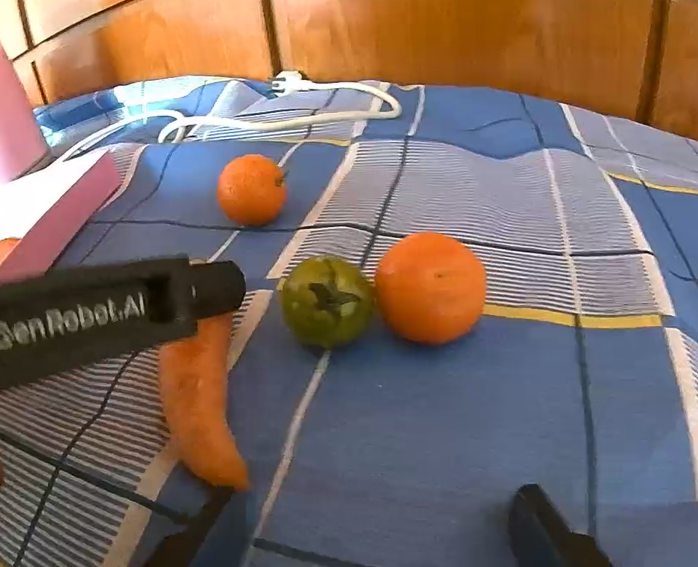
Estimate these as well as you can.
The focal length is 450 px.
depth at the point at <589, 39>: 346 mm
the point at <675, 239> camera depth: 204 mm
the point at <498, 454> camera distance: 119 mm
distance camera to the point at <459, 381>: 143 mm
